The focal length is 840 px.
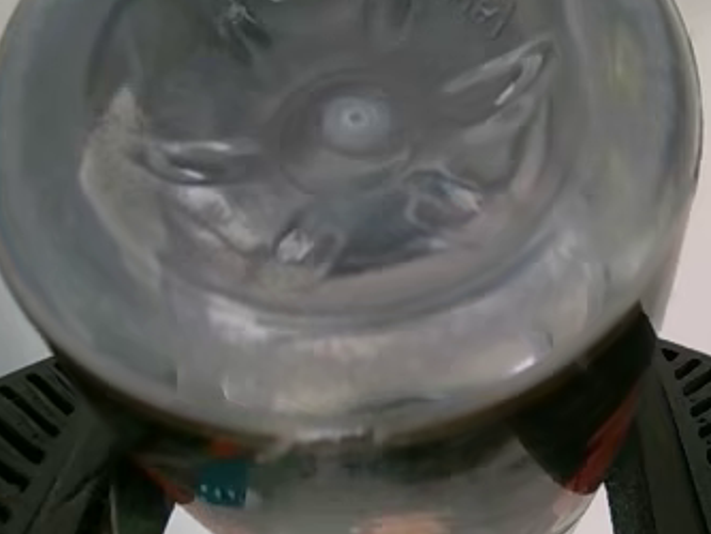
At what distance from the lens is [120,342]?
0.283 ft

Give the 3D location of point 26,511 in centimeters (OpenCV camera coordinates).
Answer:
(-3.3, 2.5, 8.9)

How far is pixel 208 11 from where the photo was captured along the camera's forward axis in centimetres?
9.9

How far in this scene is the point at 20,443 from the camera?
3.97 inches

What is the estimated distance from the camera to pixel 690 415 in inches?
3.79

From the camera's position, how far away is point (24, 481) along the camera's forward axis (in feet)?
0.309

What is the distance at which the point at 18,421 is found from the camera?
103mm

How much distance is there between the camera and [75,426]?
0.340ft

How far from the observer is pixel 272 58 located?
0.321ft

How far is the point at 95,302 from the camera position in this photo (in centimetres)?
8.8
